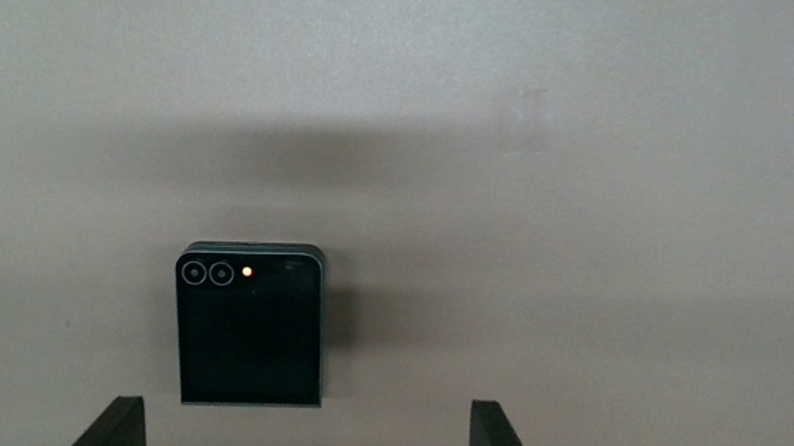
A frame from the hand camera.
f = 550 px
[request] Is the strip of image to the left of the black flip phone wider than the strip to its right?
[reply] no
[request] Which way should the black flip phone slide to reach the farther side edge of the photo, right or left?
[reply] right
